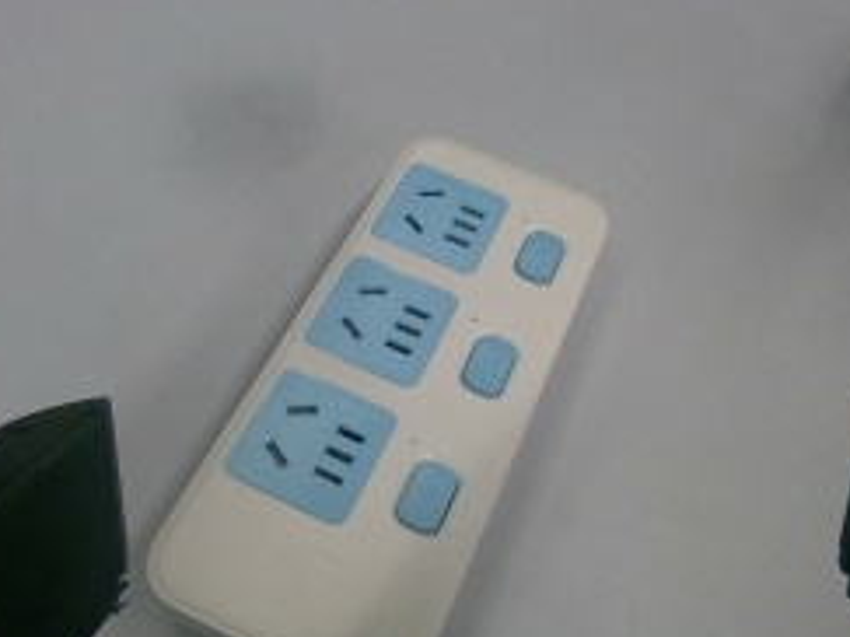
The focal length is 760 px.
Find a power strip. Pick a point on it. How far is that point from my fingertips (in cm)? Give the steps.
Where the fingertips would meet: pixel (477, 425), depth ≈ 11.4 cm
Power strip: pixel (323, 530), depth ≈ 18.6 cm
Ahead = object depth - fingertip depth = 18.6 - 11.4 = 7.2 cm
Right of the fingertips ≈ -3.2 cm
Down from the fingertips ≈ 3.1 cm
Distance = sqrt(ahead^2 + right^2 + down^2) = sqrt(7.2^2 + (-3.2)^2 + 3.1^2) = 8.5 cm
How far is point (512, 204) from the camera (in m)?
0.24
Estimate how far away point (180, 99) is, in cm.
28.9
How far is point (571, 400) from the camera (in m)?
0.24
